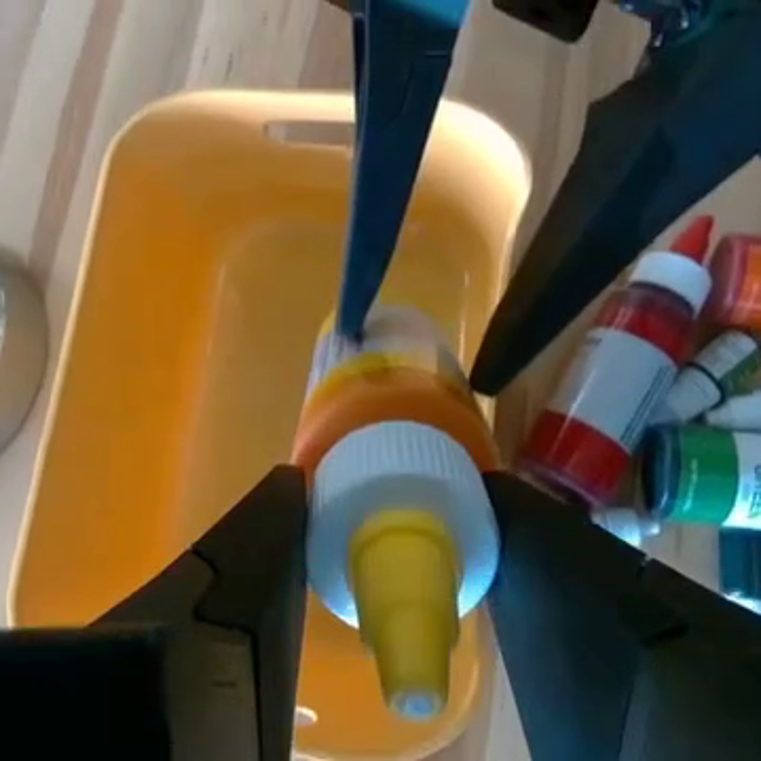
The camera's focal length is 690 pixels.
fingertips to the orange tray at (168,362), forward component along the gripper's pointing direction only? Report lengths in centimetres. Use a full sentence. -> In the gripper's forward direction, the gap from the tips to the orange tray at (168,362) measures 18.1 centimetres.
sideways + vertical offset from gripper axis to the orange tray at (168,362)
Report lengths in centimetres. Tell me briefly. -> Go 8.9 centimetres left and 3.5 centimetres down.
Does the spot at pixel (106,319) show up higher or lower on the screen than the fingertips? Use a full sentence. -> In the camera image, the spot at pixel (106,319) appears higher than the fingertips.
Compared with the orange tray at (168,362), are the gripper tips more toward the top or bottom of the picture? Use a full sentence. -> The gripper tips are nearer the bottom of the picture than the orange tray at (168,362).
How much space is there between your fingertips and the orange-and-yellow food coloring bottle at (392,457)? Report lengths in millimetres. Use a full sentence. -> Distance from the claw tips to the orange-and-yellow food coloring bottle at (392,457) is estimated at 15 millimetres.
